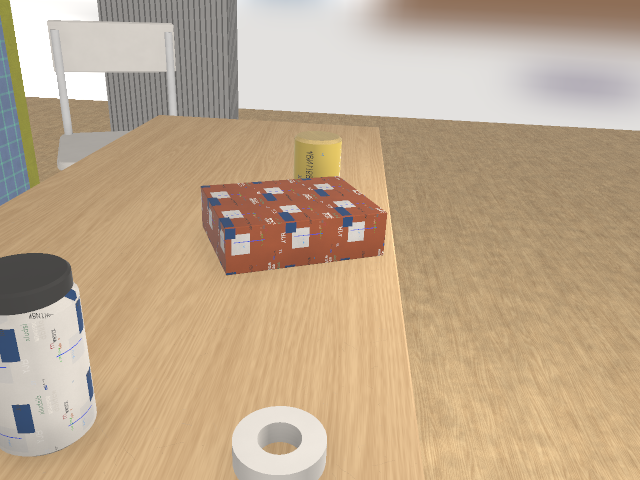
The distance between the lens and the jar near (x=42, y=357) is thirty-six centimetres.
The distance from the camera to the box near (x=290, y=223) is sixty-six centimetres.
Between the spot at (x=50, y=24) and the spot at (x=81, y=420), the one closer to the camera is the spot at (x=81, y=420).
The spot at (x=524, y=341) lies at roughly one hundred seventy-five centimetres from the camera.
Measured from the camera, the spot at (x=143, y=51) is two hundred four centimetres away.
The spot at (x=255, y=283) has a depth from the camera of sixty-five centimetres.
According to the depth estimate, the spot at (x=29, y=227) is seventy-seven centimetres from the camera.
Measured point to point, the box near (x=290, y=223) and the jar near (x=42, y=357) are thirty-five centimetres apart.
